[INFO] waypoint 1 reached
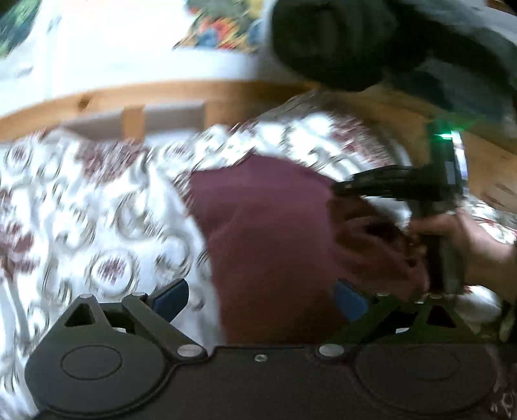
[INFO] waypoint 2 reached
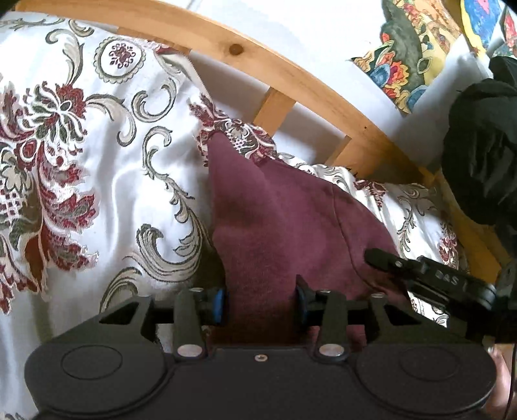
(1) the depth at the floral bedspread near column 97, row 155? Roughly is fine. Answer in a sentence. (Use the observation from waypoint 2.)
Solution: Looking through the camera, the floral bedspread near column 97, row 155 is about 17 centimetres away.
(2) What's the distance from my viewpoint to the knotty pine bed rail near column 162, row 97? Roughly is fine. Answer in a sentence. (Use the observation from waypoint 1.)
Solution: The knotty pine bed rail near column 162, row 97 appears at a camera distance of 43 centimetres.
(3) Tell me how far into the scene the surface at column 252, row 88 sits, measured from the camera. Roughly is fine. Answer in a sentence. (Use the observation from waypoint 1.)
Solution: Measured from the camera, the surface at column 252, row 88 is 54 centimetres away.
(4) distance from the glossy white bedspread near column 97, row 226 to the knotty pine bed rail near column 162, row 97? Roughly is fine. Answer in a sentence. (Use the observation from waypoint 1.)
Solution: The segment joining the glossy white bedspread near column 97, row 226 and the knotty pine bed rail near column 162, row 97 has a length of 31 centimetres.
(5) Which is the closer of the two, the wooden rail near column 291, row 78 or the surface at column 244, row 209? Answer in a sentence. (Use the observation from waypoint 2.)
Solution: For the wooden rail near column 291, row 78 versus the surface at column 244, row 209, closer to the camera is the surface at column 244, row 209.
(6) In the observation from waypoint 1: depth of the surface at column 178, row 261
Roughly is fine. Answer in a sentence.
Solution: In camera coordinates, the surface at column 178, row 261 has a depth of 26 centimetres.
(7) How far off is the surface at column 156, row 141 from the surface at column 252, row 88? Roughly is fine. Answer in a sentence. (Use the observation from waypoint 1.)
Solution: The 3D distance between the surface at column 252, row 88 and the surface at column 156, row 141 comes to 26 centimetres.
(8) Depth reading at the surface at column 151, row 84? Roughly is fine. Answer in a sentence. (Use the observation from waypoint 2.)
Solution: The depth of the surface at column 151, row 84 is 23 centimetres.
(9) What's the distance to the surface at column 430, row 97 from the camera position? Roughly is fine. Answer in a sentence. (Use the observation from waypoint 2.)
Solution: Looking through the camera, the surface at column 430, row 97 is about 48 centimetres away.
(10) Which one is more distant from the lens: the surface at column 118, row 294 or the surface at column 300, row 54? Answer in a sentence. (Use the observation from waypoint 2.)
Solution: Checking the surface at column 118, row 294 against the surface at column 300, row 54, the farther from the camera turns out to be the surface at column 300, row 54.
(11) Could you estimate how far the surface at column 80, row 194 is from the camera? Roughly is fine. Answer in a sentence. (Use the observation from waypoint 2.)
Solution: The depth of the surface at column 80, row 194 is 15 centimetres.
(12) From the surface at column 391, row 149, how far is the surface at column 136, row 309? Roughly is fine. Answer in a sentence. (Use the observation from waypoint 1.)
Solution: distance from the surface at column 391, row 149 to the surface at column 136, row 309 is roughly 57 centimetres
